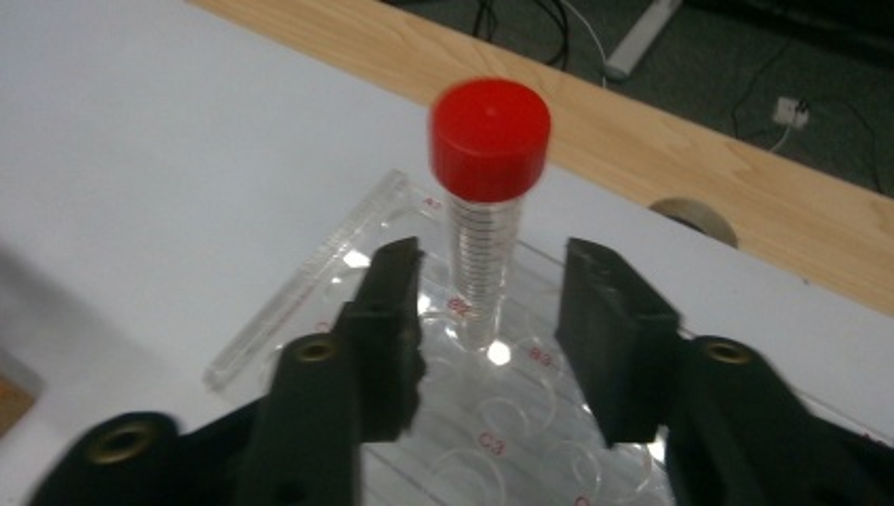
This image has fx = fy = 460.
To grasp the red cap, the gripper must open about 1.9 cm.
